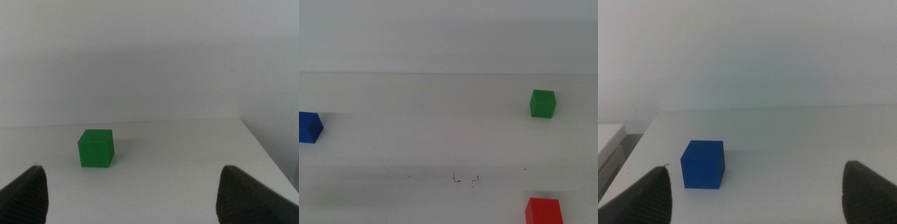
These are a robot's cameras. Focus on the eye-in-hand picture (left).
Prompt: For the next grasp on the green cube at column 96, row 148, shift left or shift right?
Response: left

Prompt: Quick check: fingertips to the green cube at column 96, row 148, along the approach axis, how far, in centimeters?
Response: 32.8 centimeters

